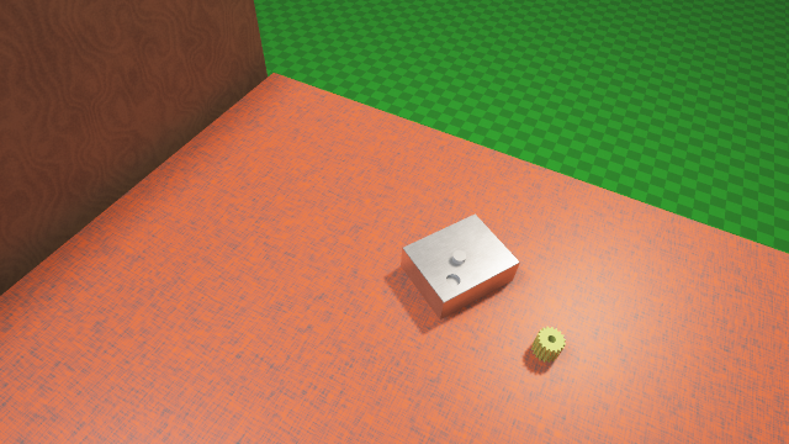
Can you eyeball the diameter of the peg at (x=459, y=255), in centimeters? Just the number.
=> 1.3
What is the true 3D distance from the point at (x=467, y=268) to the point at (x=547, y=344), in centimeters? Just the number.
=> 10.0
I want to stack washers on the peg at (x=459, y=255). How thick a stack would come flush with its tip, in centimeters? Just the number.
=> 0.6
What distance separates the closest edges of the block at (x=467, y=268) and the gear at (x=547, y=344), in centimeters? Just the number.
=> 6.3
